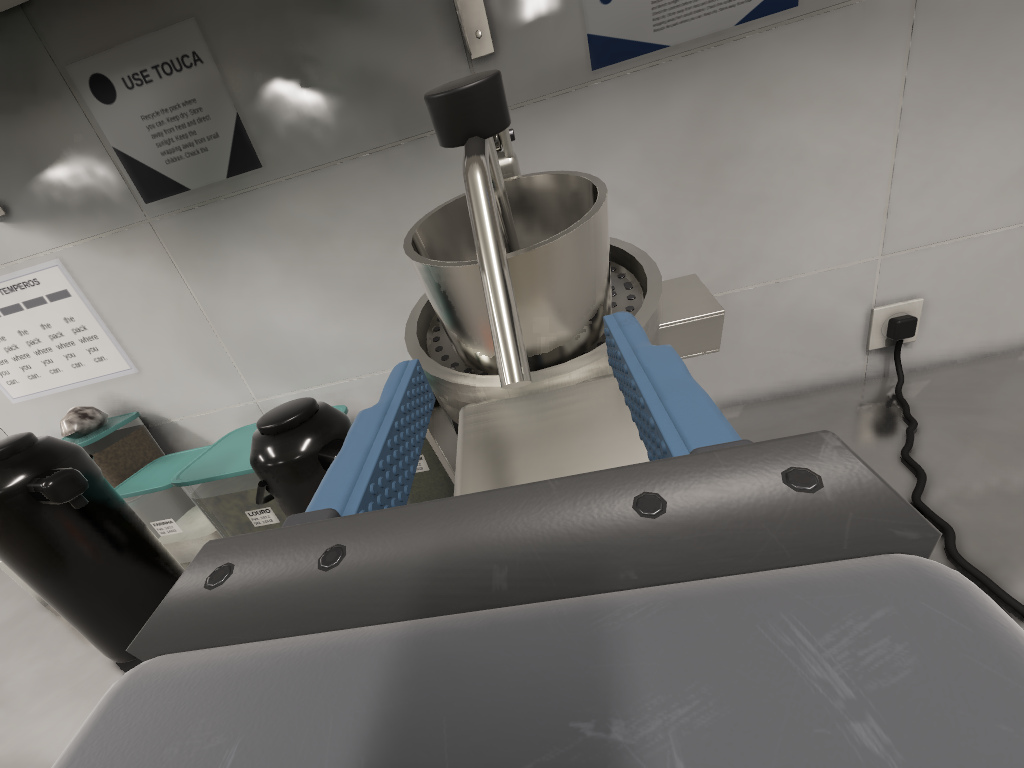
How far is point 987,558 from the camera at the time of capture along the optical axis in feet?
1.48

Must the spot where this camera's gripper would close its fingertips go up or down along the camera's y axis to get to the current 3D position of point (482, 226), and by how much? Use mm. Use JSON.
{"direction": "up", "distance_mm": 74}

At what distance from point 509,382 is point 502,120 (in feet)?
0.59

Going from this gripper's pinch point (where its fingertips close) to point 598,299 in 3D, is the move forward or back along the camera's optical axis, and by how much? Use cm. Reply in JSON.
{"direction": "forward", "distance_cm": 20.9}

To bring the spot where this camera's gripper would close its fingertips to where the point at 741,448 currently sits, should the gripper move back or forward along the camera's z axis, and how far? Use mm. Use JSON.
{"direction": "back", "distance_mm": 91}

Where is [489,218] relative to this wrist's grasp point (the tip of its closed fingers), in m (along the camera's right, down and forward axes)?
(-0.013, -0.079, 0.059)

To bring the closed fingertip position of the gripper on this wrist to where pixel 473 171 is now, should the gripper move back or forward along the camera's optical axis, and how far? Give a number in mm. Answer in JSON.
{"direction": "forward", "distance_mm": 65}

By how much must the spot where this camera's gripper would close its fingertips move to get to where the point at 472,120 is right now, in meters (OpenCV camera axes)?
(-0.025, -0.154, 0.093)

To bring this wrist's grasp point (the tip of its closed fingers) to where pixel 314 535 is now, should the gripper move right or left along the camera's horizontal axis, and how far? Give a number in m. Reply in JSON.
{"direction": "left", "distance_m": 0.035}

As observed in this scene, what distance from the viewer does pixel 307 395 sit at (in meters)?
0.85

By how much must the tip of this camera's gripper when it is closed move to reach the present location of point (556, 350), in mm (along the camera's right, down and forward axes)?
(40, -21, 211)

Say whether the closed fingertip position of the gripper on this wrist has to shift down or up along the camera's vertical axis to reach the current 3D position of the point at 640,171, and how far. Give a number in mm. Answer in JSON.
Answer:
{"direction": "up", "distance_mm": 338}

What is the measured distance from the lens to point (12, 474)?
509 millimetres

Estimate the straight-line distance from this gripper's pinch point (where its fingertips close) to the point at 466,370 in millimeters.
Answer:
280

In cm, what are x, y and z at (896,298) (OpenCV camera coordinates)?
(70.2, -15.6, 72.5)

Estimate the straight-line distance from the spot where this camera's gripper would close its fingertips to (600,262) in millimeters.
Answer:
225

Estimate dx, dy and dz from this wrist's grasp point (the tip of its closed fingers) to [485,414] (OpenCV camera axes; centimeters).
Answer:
(-2.5, 3.8, 21.7)

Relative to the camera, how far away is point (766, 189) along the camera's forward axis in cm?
65.5
